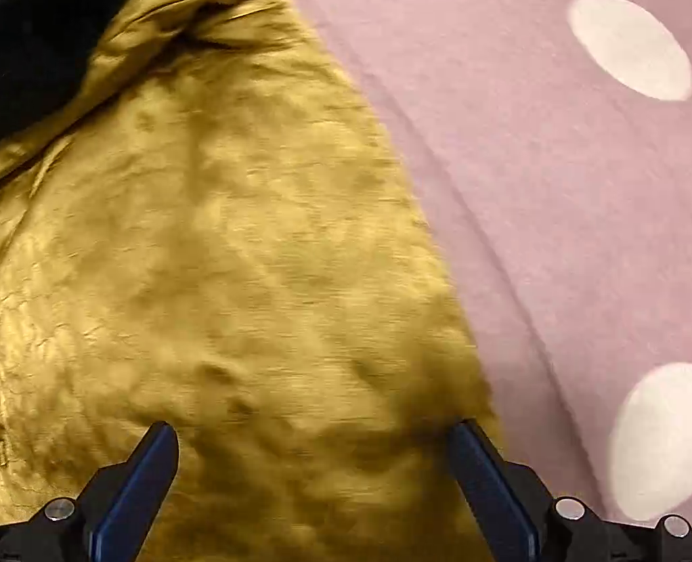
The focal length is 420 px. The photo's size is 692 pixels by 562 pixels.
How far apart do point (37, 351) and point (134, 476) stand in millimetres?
161

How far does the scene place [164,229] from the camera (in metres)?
0.18

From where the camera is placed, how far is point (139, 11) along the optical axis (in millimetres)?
182

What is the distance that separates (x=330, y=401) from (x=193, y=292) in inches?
3.00

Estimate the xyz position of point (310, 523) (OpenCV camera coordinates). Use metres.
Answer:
(-0.012, 0.094, 0.145)

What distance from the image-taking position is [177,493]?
154 millimetres

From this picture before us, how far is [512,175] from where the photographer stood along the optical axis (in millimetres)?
173

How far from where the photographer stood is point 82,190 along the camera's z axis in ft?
0.66

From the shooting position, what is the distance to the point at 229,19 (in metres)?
0.20

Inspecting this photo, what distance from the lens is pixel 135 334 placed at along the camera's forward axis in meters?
0.17

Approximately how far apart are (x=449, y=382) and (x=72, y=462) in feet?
0.62

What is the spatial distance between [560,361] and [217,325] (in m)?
0.14

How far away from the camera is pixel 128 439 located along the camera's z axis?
165 mm

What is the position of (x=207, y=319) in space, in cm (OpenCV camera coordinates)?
(-5.8, 1.6, 16.9)
